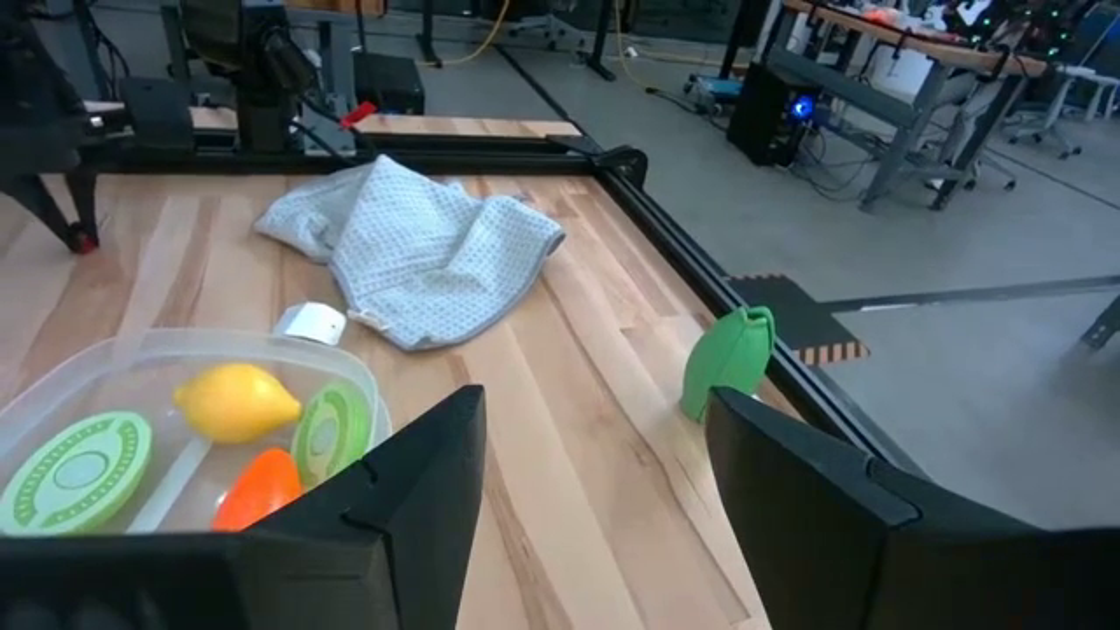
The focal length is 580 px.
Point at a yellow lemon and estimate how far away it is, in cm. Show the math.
Pixel: (235, 403)
Opposite edges: (221, 365), (254, 439)
Size in pixels = sqrt((254 - 221)**2 + (439 - 365)**2) = 81 px
Actual size ~ 4.3 cm
Depth = focal length * actual size / size in pixels = 580 * 4.3 / 81 = 30.8 cm
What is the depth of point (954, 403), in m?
1.983
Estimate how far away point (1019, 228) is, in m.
3.447
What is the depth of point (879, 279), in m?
2.617
